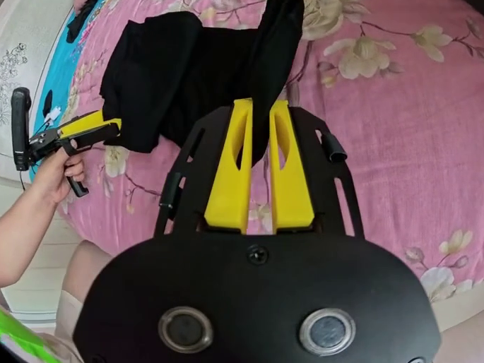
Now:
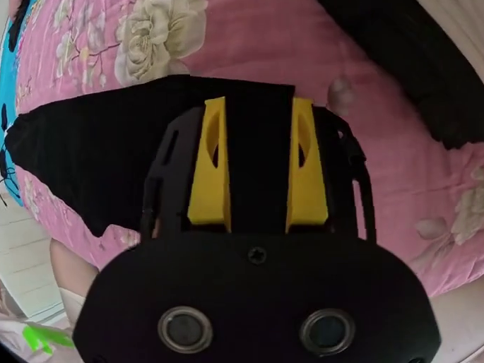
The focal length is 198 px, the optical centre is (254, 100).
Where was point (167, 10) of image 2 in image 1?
out of view
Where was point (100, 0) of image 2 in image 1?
out of view
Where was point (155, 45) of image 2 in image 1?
out of view
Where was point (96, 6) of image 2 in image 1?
out of view
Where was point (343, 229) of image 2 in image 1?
on the gripper
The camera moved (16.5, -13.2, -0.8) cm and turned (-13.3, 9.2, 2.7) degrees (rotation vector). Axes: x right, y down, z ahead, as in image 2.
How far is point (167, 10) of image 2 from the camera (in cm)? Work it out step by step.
Same point in image 1: out of view, so can't triangulate
Depth by eye: about 21.9 cm
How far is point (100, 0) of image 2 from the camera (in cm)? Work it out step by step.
Same point in image 1: out of view, so can't triangulate
Depth by eye: about 26.4 cm
